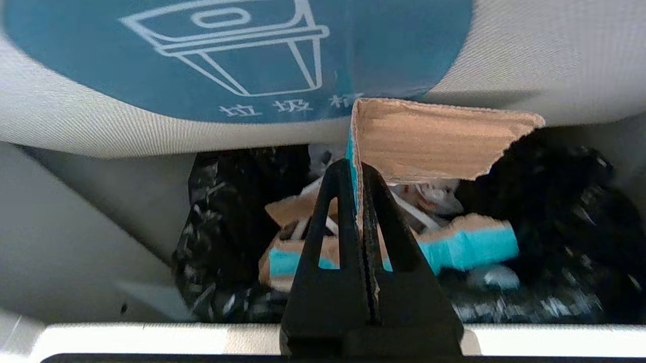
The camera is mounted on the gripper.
| the spot at (228, 296)-the spot at (219, 205) closer to camera | the spot at (228, 296) |
| depth of the spot at (205, 253) | 9 inches |
| the spot at (219, 205) ↔ the spot at (228, 296) distance | 3 inches |
